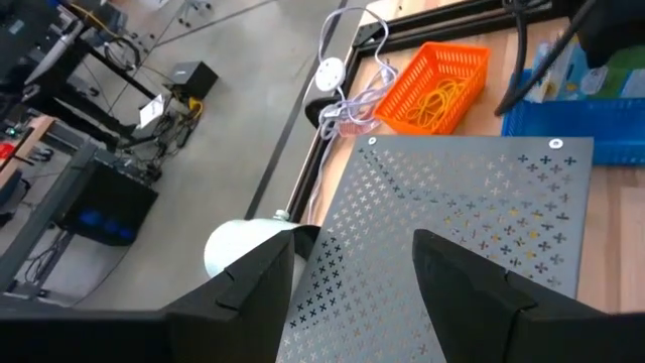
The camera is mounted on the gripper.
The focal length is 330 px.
Is the blue basket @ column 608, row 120 beyond where the jaws end up after a 0.6 m advance along their pointing direction? (Y/N)
Answer:
N
L/R offset to the blue basket from the tips, in metres?
Answer:
0.314 to the right
